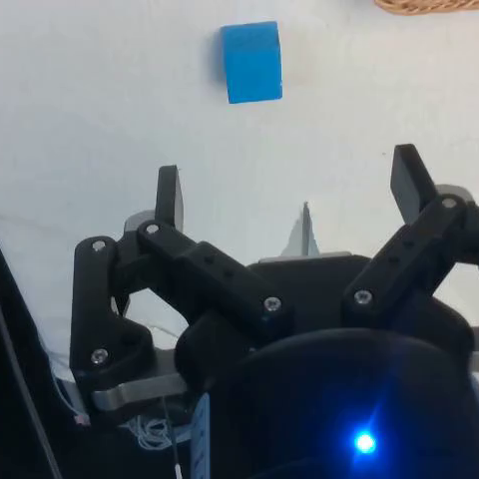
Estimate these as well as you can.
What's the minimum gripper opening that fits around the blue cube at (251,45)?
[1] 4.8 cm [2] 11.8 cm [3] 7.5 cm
[1] 4.8 cm
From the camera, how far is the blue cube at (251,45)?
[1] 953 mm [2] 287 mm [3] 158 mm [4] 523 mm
[4] 523 mm
